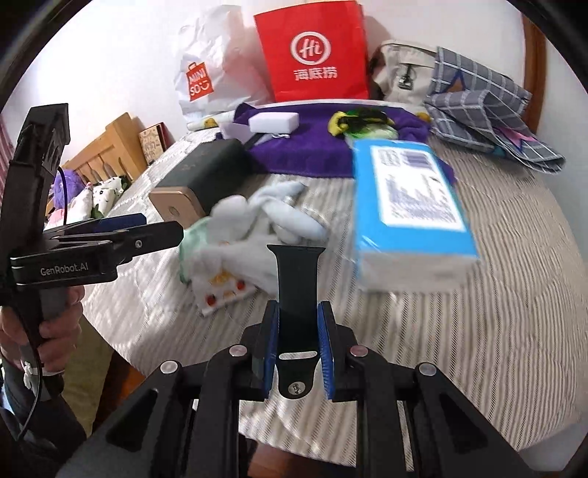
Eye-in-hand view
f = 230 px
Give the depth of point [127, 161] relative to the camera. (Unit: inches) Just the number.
30.1
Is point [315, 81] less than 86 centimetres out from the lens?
Yes.
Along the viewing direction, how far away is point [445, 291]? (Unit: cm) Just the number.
15.9
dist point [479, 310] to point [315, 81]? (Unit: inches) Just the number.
20.4
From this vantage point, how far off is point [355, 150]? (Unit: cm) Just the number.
20.9
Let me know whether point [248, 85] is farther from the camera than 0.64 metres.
No.
